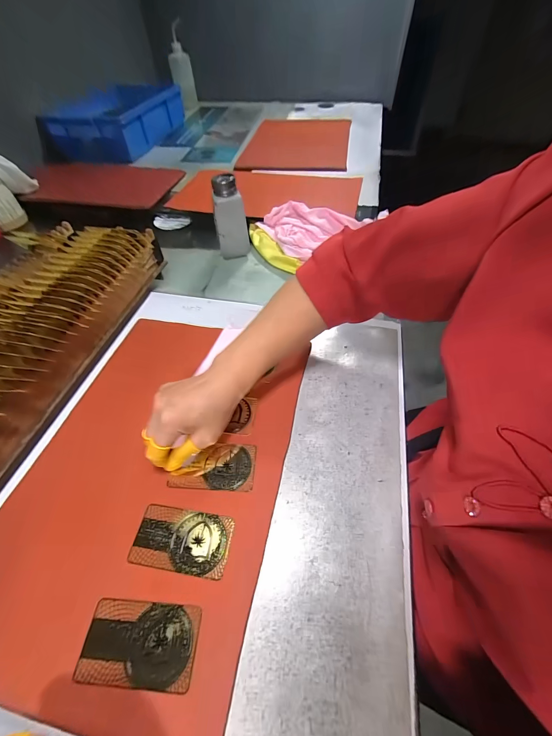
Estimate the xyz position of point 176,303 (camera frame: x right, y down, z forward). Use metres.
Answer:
(-0.161, -0.105, 0.490)

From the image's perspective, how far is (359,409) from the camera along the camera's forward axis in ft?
1.171

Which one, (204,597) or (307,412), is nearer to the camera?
(204,597)

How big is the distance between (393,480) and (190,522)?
0.201 m

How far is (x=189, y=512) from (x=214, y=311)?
292mm

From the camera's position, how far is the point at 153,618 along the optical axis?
9.38 inches

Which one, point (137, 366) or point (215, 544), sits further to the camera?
point (137, 366)

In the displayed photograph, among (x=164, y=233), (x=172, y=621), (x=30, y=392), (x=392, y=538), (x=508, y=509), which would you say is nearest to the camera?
(x=508, y=509)

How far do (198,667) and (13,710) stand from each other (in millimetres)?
130

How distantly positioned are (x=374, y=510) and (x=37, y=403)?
0.378 metres

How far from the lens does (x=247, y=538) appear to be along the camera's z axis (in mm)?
274

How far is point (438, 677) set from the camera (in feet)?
0.952

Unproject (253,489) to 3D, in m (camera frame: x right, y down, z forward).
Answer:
(-0.023, 0.119, 0.296)

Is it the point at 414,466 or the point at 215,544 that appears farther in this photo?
the point at 414,466

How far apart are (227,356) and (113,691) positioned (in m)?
0.272

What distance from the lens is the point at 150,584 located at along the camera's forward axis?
25.2cm

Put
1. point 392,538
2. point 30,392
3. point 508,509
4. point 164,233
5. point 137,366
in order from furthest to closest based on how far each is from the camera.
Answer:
point 164,233 → point 137,366 → point 30,392 → point 392,538 → point 508,509

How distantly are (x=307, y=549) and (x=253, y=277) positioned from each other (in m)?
0.420

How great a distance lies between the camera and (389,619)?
0.778 feet

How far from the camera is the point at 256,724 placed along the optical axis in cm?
20.8

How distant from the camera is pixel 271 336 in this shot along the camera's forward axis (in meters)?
0.314

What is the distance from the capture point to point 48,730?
208mm

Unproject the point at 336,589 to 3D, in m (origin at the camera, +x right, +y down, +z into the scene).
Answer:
(0.051, 0.184, 0.252)
